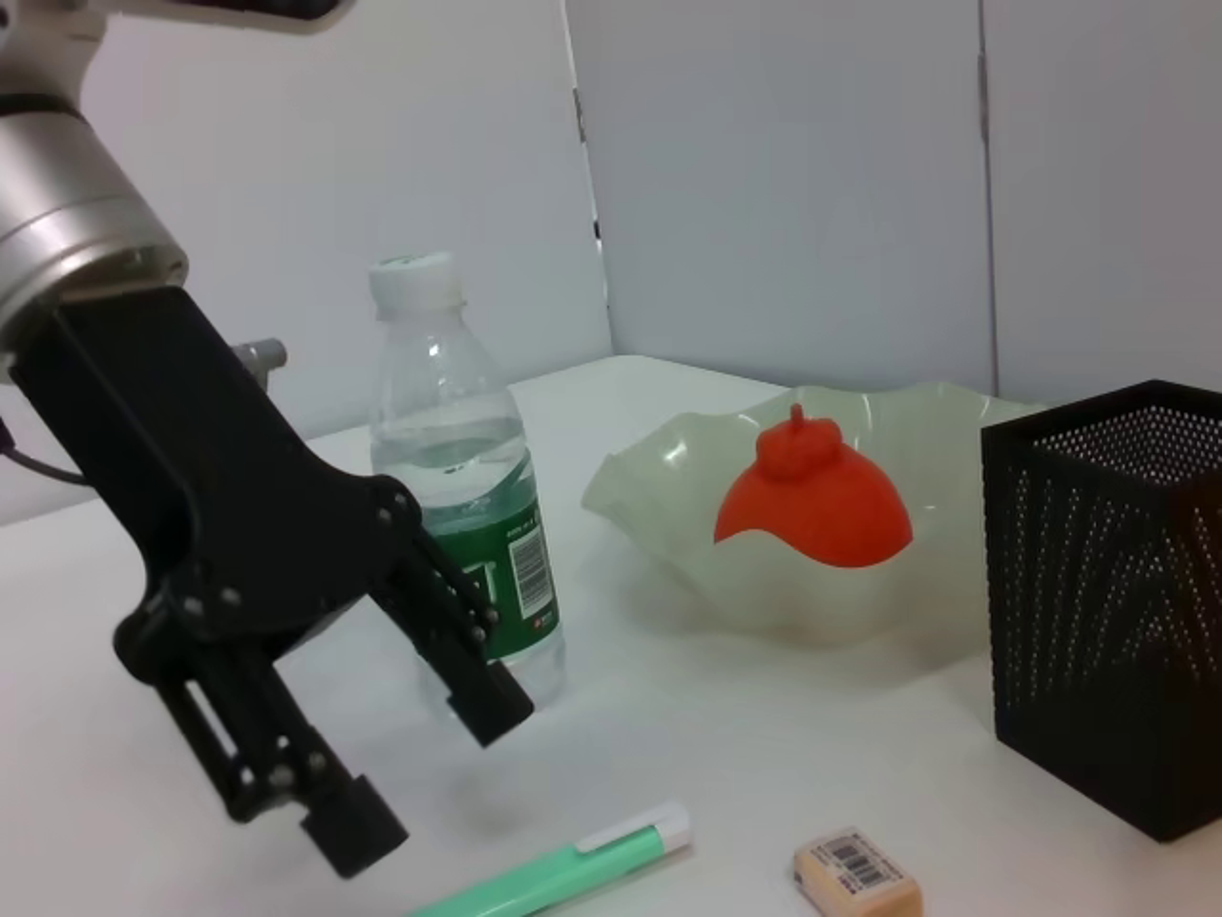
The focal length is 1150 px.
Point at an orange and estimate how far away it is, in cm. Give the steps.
Location: (812, 501)
Opposite edges: (744, 470), (904, 505)
Apparent span = √((904 - 744)² + (505 - 470)²) = 164 px
True span ≈ 7.0 cm
Depth = focal length × true span / apparent span = 1150 × 7.0 / 164 = 49.1 cm
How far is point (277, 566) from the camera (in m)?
0.287
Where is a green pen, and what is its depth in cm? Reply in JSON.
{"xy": [575, 870], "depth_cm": 34.4}
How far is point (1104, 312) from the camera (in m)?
0.640
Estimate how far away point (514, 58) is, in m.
0.935
